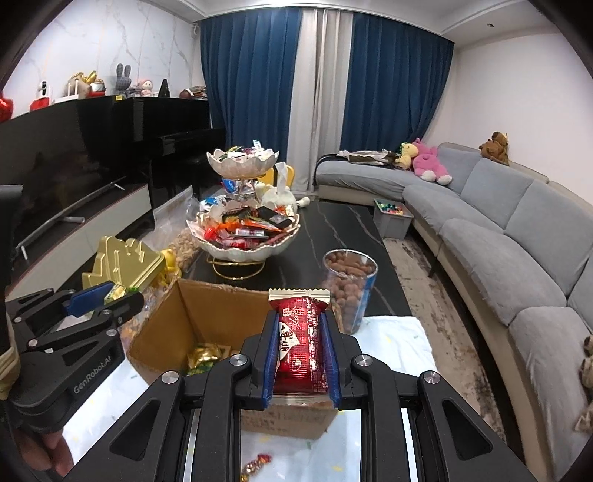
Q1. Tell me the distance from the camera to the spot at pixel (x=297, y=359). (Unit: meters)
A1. 0.10

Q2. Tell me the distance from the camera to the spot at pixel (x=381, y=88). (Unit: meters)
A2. 1.96

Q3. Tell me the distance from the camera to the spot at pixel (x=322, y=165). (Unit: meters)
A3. 1.89

